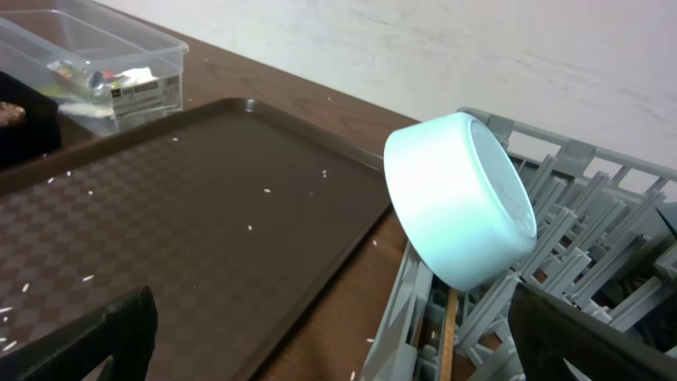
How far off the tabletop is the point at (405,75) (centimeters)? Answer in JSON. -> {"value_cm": 6.8}
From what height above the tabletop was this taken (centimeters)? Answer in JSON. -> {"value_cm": 24.3}
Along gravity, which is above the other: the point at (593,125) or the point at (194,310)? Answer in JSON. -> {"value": "point at (593,125)"}
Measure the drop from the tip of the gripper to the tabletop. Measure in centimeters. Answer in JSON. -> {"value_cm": 15.9}
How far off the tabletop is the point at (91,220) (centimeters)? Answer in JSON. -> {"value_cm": 0.0}
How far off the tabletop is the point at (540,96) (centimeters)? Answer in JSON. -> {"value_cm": 10.3}
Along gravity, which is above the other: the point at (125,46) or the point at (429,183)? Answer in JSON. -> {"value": "point at (429,183)"}
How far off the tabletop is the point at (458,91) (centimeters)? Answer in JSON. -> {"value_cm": 7.1}
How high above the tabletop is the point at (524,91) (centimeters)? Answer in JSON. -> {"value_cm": 10.3}
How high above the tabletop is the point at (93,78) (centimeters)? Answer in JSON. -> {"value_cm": 7.9}
